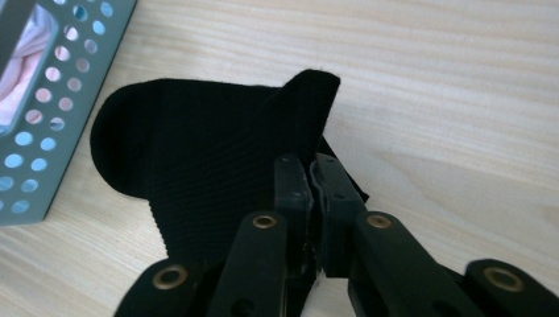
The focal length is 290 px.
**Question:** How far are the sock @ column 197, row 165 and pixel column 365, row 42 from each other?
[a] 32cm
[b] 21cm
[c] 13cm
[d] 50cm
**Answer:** c

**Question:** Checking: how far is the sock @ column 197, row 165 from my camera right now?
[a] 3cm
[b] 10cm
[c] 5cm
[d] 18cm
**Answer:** d

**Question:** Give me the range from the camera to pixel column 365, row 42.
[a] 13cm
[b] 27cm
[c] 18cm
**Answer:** c

